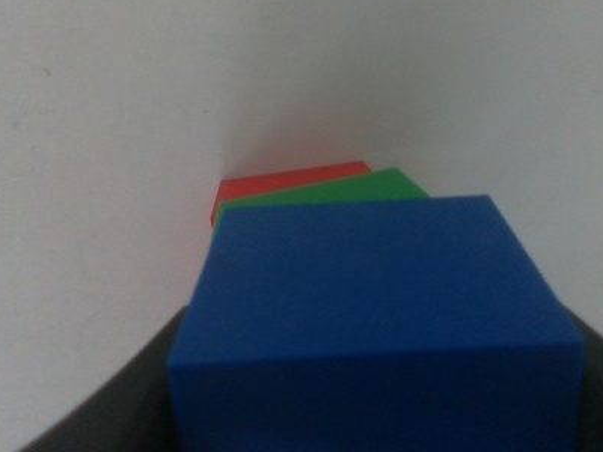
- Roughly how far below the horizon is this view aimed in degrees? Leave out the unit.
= 77
